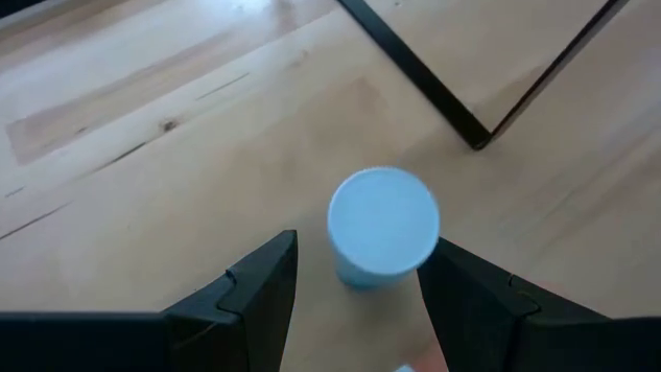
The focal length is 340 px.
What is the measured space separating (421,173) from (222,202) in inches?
3.42

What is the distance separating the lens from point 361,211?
79 mm

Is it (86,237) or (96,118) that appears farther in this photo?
(96,118)

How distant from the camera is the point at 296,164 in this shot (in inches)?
5.93

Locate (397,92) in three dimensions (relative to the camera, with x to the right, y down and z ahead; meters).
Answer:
(0.032, -0.045, 0.163)

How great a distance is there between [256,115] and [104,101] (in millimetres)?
75

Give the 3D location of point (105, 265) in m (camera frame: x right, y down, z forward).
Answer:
(-0.091, 0.032, 0.136)

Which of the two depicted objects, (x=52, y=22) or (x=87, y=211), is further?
(x=52, y=22)

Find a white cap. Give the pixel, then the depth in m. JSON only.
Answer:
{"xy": [382, 224], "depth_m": 0.078}

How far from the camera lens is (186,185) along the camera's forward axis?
0.148m

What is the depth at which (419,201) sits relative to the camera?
80 mm

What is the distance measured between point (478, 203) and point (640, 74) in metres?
0.112

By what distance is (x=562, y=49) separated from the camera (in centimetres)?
17.2

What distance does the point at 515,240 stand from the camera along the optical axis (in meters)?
0.138

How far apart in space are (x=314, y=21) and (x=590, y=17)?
0.484 ft

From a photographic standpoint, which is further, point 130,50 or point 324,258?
point 130,50

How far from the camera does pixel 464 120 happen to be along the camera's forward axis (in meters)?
0.156

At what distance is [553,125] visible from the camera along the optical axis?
6.15 inches
